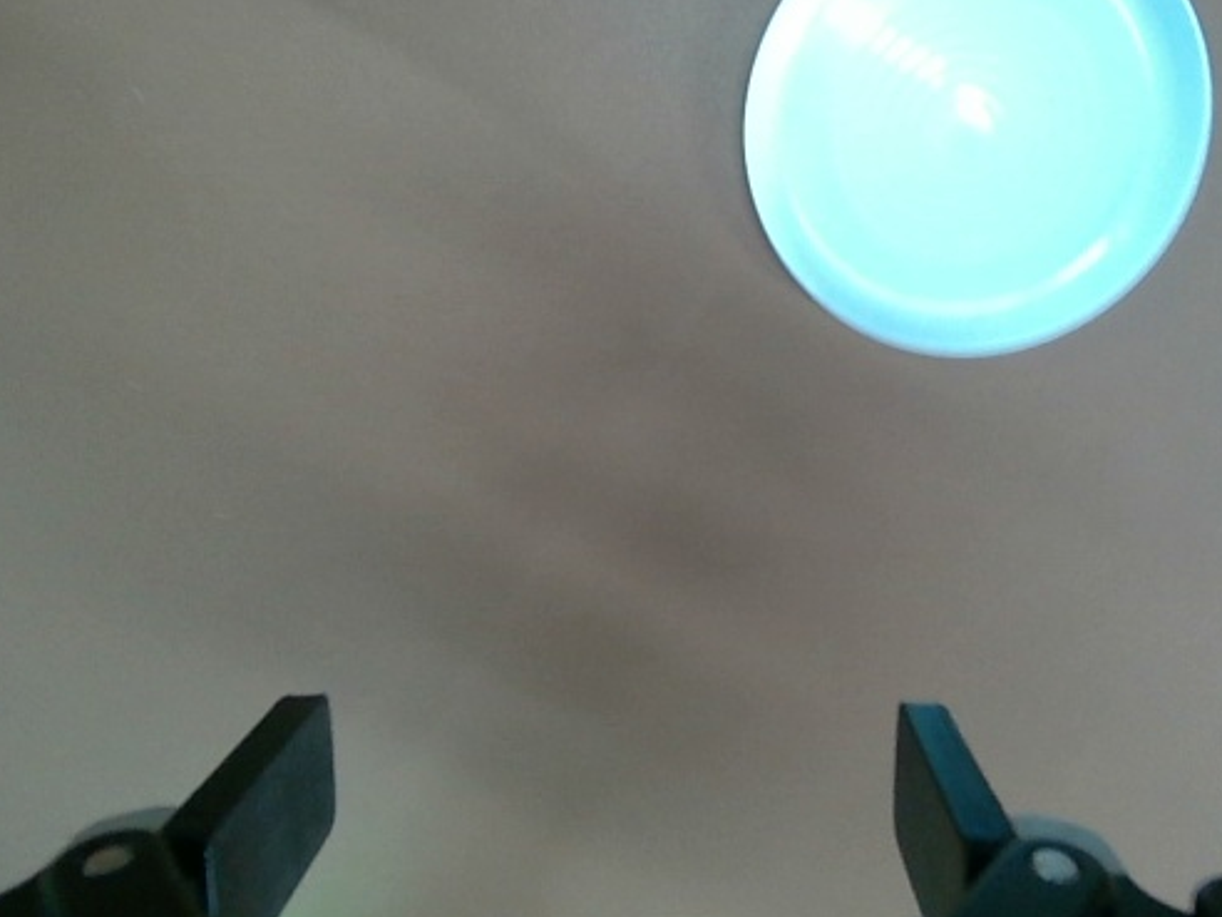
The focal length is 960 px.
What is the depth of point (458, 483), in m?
0.469
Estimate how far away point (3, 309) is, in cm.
46.4
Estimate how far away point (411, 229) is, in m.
0.437
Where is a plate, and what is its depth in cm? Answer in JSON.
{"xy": [974, 130], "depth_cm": 40.3}
